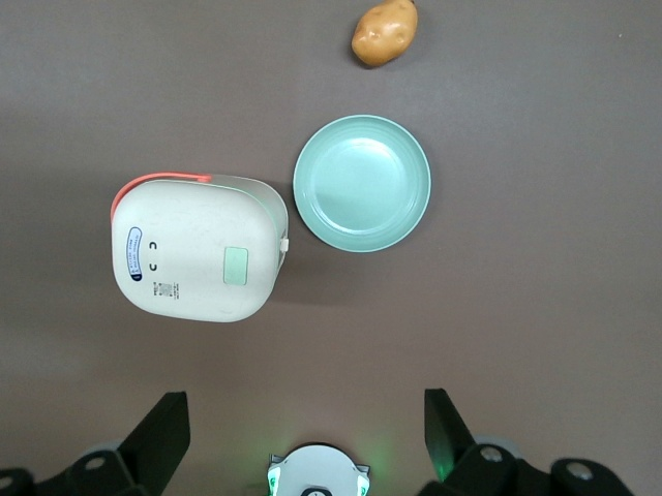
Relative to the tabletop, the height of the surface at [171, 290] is 0.19 m.
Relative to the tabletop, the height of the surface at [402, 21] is 0.05 m.
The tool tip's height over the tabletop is 0.47 m.
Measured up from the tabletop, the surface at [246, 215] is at 0.18 m.
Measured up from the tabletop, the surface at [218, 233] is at 0.19 m.
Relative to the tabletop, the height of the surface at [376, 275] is 0.00 m.
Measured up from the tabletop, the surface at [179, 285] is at 0.19 m.
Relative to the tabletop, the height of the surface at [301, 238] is 0.00 m.
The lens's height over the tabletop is 0.61 m.
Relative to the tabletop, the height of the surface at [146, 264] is 0.19 m.
